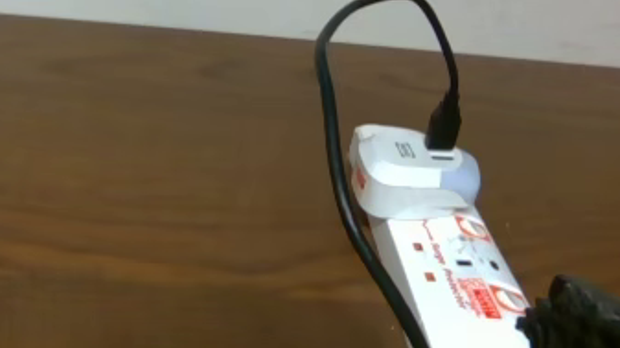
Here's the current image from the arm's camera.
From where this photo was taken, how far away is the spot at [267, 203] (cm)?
39.0 cm
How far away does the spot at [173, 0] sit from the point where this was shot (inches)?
23.0 in
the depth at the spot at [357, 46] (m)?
0.635 m
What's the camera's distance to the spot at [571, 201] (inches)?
18.4 in
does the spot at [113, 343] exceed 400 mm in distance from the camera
no
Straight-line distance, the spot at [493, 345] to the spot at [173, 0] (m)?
0.439 m
